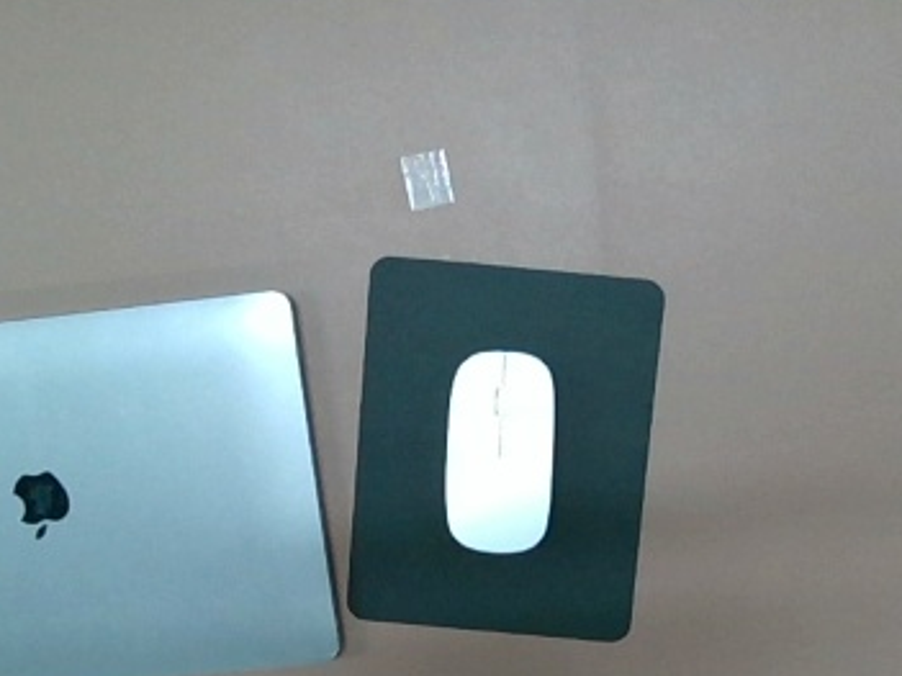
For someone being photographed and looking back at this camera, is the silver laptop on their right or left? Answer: Right
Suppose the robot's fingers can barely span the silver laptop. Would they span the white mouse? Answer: Yes
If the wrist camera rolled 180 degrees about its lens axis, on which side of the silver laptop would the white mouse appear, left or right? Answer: Left
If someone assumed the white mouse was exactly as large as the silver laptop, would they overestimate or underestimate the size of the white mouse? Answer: Overestimate
